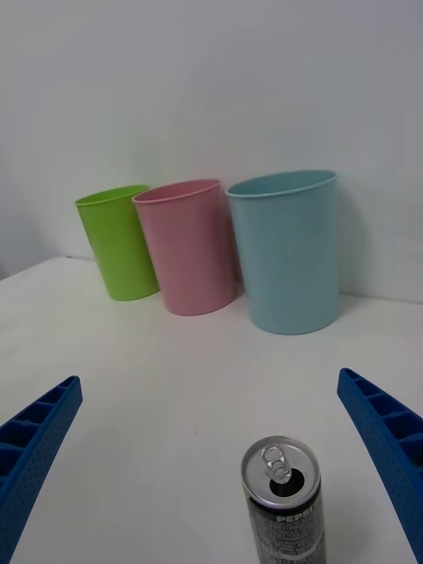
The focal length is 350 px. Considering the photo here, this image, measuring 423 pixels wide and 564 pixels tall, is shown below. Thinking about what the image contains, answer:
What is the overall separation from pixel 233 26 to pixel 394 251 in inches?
17.04

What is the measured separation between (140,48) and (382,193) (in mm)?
514

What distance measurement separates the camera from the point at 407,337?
480 mm

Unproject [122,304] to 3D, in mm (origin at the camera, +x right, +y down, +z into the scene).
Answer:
(-183, 43, 749)

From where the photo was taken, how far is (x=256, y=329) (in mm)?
568

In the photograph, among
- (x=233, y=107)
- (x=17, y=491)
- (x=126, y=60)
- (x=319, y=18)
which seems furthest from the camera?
(x=126, y=60)

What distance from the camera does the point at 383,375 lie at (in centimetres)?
42.2

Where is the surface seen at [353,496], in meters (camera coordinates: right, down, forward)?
(0.128, 0.186, 0.300)

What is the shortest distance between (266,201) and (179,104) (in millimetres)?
333

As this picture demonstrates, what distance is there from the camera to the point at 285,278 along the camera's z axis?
0.50 m

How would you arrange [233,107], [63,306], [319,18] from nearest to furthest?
[319,18], [233,107], [63,306]

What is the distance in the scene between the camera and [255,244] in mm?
493

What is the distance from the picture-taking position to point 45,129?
3.029 ft

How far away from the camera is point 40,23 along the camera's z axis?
0.77 meters

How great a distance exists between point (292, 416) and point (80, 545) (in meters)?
0.24

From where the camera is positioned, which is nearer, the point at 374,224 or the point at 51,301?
the point at 374,224

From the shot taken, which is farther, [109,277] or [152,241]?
[109,277]

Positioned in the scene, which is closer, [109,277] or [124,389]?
[124,389]

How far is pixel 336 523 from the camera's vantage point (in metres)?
0.28

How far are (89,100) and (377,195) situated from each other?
653mm

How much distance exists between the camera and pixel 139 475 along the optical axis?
0.36 meters

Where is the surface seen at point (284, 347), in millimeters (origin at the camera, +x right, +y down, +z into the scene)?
(112, 93, 510)

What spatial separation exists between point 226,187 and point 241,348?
1.041ft
